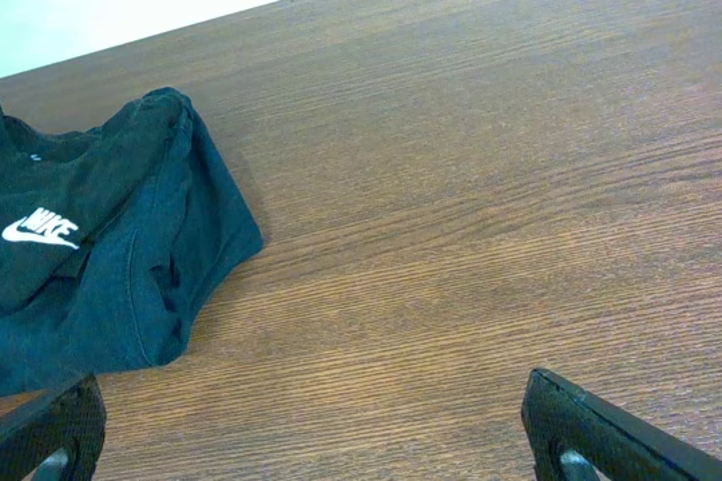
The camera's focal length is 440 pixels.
> Sideways adjustment for the black cloth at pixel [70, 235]? (in m)
0.140 m left.
> Robot self-check: advance 0.1 m in gripper direction; still short of the black cloth?
Yes.
